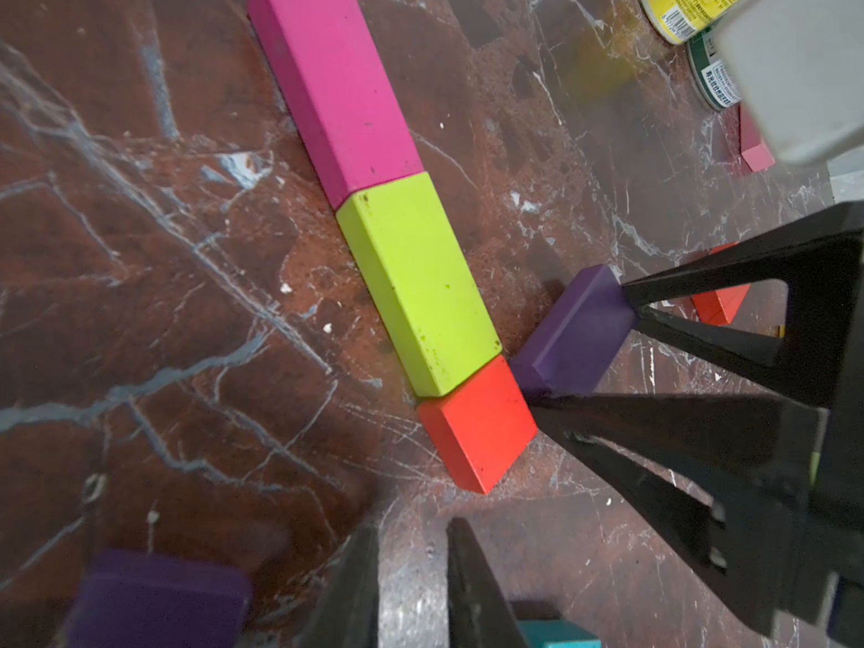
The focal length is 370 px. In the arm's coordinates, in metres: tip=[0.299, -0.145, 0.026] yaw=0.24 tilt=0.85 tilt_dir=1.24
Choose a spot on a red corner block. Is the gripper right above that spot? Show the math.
Red corner block: at (481, 427)
Where the gripper would land: (383, 524)
Error right in the image ≈ 0.025 m
Error up in the image ≈ 0.026 m
Image right, in the arm's axes = (cos(yaw), sin(yaw)) = (cos(0.24), sin(0.24)) = (0.971, 0.238)
Image up, in the arm's axes = (-sin(yaw), cos(yaw)) = (-0.238, 0.971)
Move = error right × image right + error up × image up = 0.025 × (0.971, 0.238) + 0.026 × (-0.238, 0.971) = (0.018, 0.031) m
Goal = tip + move = (0.299, -0.145) + (0.018, 0.031) = (0.317, -0.114) m
Length of the move = √(0.018² + 0.031²) = 0.036 m
Lined up (within 0.02 m)? 0.036 ≥ 0.02, so no
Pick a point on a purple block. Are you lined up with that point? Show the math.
Purple block: at (566, 355)
Where the gripper would land: (383, 524)
Error right in the image ≈ 0.067 m
Error up in the image ≈ 0.050 m
Image right, in the arm's axes = (cos(yaw), sin(yaw)) = (cos(0.24), sin(0.24)) = (0.971, 0.238)
Image up, in the arm's axes = (-sin(yaw), cos(yaw)) = (-0.238, 0.971)
Move = error right × image right + error up × image up = 0.067 × (0.971, 0.238) + 0.050 × (-0.238, 0.971) = (0.053, 0.064) m
Goal = tip + move = (0.299, -0.145) + (0.053, 0.064) = (0.352, -0.081) m
Length of the move = √(0.053² + 0.064²) = 0.083 m
Lined up (within 0.02 m)? 0.083 ≥ 0.02, so no
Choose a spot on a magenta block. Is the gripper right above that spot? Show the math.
Magenta block: at (314, 35)
Where the gripper would land: (383, 524)
Error right in the image ≈ -0.033 m
Error up in the image ≈ 0.125 m
Image right, in the arm's axes = (cos(yaw), sin(yaw)) = (cos(0.24), sin(0.24)) = (0.971, 0.238)
Image up, in the arm's axes = (-sin(yaw), cos(yaw)) = (-0.238, 0.971)
Move = error right × image right + error up × image up = -0.033 × (0.971, 0.238) + 0.125 × (-0.238, 0.971) = (-0.062, 0.114) m
Goal = tip + move = (0.299, -0.145) + (-0.062, 0.114) = (0.237, -0.031) m
Length of the move = √((-0.062)² + 0.114²) = 0.130 m
Lined up (within 0.02 m)? 0.130 ≥ 0.02, so no
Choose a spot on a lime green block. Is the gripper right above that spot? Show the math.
Lime green block: at (392, 217)
Where the gripper would land: (383, 524)
Error right in the image ≈ -0.008 m, ignoring height (the point only appears right of the landing spot because of the viewpoint)
Error up in the image ≈ 0.082 m
Image right, in the arm's axes = (cos(yaw), sin(yaw)) = (cos(0.24), sin(0.24)) = (0.971, 0.238)
Image up, in the arm's axes = (-sin(yaw), cos(yaw)) = (-0.238, 0.971)
Move = error right × image right + error up × image up = -0.008 × (0.971, 0.238) + 0.082 × (-0.238, 0.971) = (-0.027, 0.078) m
Goal = tip + move = (0.299, -0.145) + (-0.027, 0.078) = (0.272, -0.067) m
Length of the move = √((-0.027)² + 0.078²) = 0.083 m
Lined up (within 0.02 m)? 0.083 ≥ 0.02, so no
